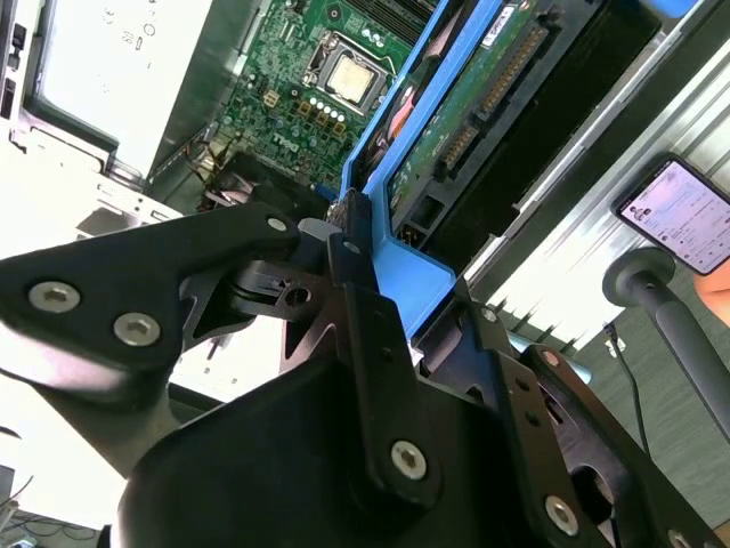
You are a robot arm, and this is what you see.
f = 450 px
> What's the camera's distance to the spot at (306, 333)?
~10.3 cm.
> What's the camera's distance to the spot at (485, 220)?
~12.9 cm.
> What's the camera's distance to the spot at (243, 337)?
~58.9 cm.
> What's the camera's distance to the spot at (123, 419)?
~6.5 cm.
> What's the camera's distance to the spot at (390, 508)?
~6.0 cm.
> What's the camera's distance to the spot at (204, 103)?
~37.4 cm.
